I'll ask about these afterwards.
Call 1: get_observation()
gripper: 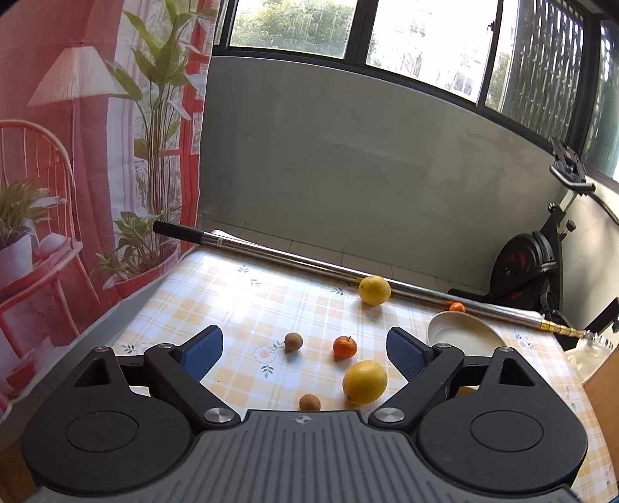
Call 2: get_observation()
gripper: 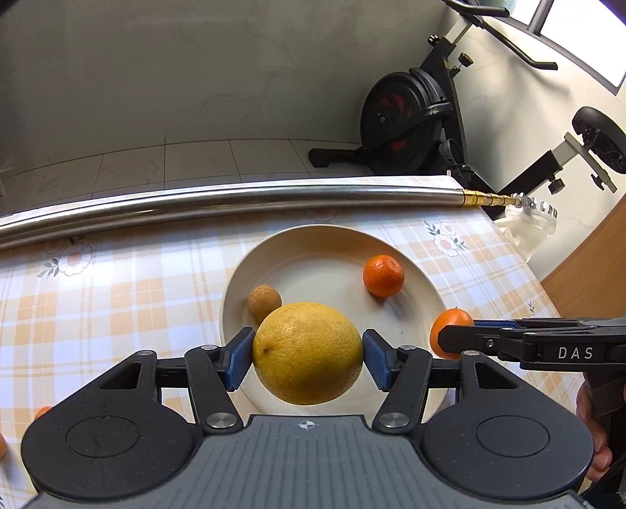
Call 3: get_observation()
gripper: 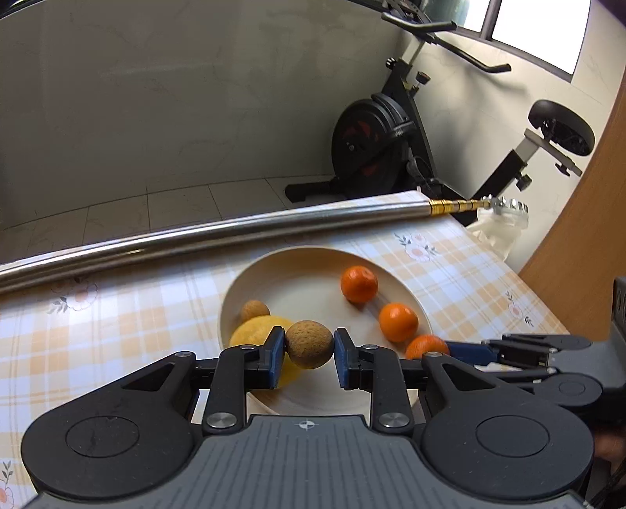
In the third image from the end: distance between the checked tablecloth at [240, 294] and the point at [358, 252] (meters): 1.24
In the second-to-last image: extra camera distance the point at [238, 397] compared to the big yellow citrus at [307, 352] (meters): 0.07
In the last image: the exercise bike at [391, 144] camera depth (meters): 1.03
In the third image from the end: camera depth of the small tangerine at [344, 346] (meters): 0.40
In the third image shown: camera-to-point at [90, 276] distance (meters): 0.26
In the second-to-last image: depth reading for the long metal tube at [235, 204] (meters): 0.28
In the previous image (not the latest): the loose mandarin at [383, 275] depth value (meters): 0.25
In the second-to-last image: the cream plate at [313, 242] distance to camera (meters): 0.27
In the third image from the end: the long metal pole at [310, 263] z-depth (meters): 0.57
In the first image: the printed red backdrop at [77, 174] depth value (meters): 0.49
